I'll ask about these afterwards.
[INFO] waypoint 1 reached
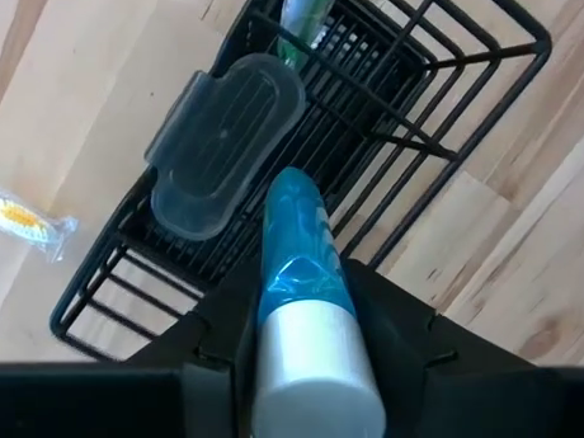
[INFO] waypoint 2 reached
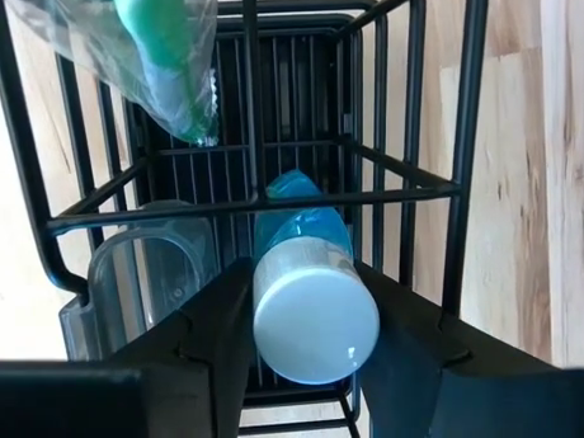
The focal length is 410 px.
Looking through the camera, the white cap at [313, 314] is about 0.076 m away.
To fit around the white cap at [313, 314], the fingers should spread 0.023 m.
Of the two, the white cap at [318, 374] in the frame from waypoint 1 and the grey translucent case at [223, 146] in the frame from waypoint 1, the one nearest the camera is the white cap.
